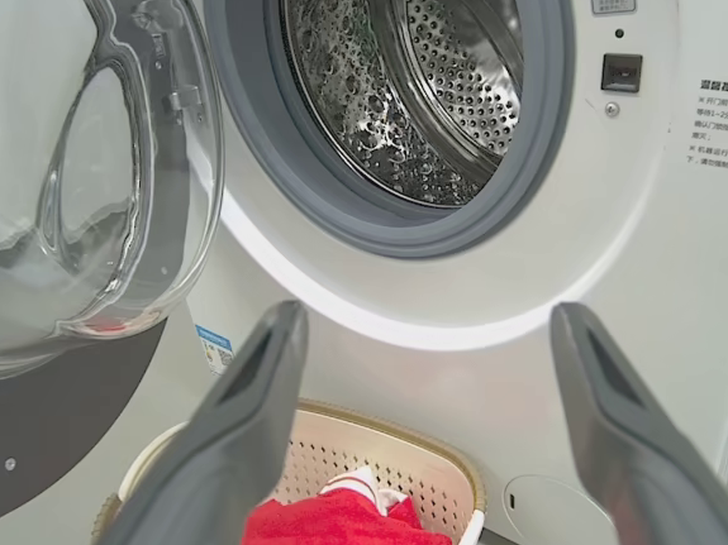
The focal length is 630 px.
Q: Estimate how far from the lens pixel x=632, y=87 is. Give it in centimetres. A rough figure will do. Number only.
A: 33
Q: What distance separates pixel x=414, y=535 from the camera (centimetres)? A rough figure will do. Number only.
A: 47
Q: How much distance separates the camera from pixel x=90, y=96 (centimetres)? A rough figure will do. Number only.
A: 34
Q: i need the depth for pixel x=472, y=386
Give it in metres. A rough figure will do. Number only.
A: 0.47
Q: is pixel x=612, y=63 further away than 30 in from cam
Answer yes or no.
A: No
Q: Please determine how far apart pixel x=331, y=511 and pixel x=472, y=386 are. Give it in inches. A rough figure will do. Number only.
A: 6
